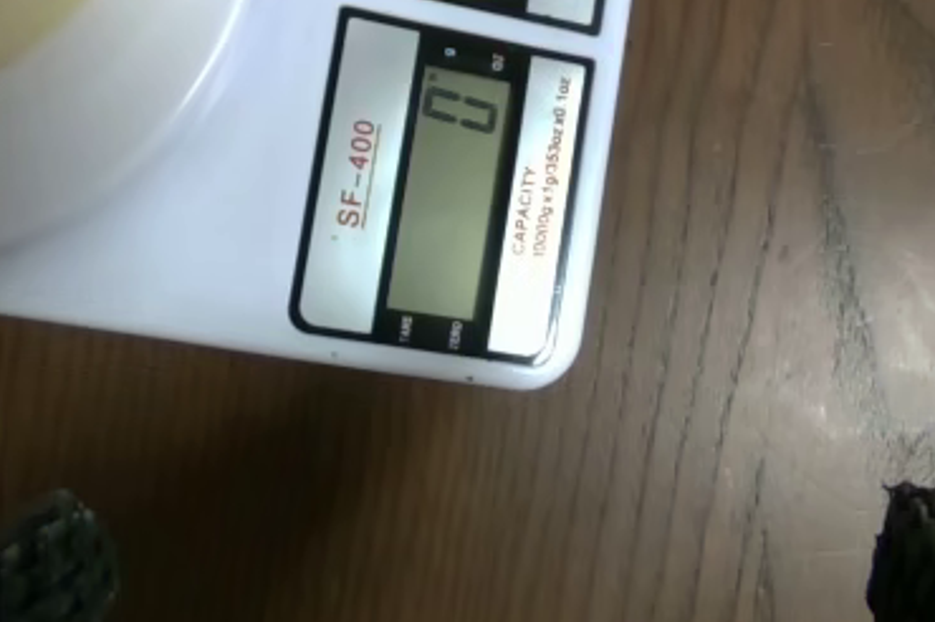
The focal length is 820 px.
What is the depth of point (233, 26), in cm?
16.2
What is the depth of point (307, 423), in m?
0.187
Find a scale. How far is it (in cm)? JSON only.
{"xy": [276, 168], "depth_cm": 16.7}
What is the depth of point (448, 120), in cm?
17.5
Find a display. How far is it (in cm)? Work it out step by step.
Location: (461, 120)
Endpoints: (429, 314), (470, 77)
Apparent size = sqrt((470 - 429)^2 + (314 - 77)^2) = 241 px
Real size: about 5.1 cm
Depth = focal length * real size / apparent size = 820 * 5.1 / 241 = 17.4 cm
